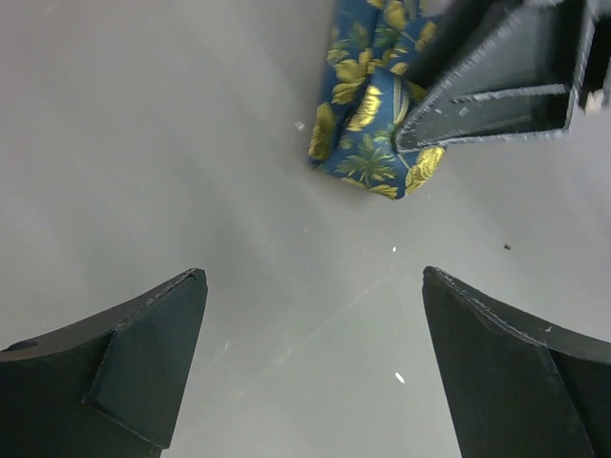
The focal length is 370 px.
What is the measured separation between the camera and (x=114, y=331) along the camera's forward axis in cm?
8.5

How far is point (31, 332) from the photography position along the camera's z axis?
0.655ft

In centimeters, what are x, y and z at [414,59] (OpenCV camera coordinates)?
(5.8, -9.5, 20.6)

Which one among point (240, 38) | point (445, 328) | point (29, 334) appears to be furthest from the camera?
point (240, 38)

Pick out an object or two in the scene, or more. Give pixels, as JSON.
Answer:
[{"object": "tie", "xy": [368, 114]}]

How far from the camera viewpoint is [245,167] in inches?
9.34

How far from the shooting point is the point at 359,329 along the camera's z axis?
0.834 feet

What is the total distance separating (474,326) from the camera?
0.332 feet

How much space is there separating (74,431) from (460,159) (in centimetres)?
28.3

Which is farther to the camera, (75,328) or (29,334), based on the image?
(29,334)

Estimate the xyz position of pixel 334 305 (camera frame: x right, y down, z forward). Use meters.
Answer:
(0.016, 0.051, 0.250)

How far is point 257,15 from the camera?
9.60 inches

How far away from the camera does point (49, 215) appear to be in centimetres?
20.4

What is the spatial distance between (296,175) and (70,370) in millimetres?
192

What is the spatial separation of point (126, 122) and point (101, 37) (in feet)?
0.169

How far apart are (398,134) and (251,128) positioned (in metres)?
0.097

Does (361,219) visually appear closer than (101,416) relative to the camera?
No

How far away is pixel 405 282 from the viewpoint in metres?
0.266
